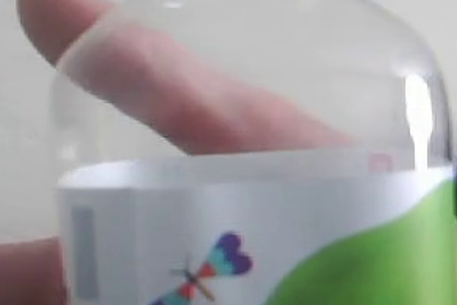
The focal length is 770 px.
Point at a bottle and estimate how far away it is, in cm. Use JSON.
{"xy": [262, 279], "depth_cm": 9.7}
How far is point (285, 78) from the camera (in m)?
0.104
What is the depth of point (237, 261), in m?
0.097
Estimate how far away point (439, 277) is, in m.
0.106
